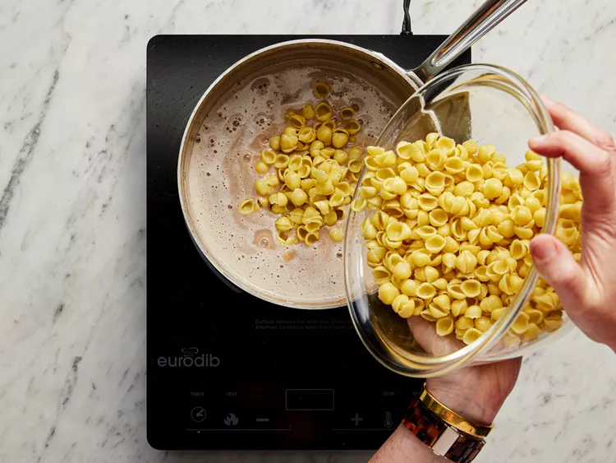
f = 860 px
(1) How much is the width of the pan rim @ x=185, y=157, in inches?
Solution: 7.9 in
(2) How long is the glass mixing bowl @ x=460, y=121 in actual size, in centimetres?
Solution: 23.9 cm
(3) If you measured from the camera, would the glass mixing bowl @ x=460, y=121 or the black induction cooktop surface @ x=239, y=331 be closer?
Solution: the glass mixing bowl
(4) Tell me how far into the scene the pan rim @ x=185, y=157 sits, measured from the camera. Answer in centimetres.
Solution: 70.6 cm
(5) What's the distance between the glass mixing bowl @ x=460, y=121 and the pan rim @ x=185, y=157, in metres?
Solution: 0.224 m
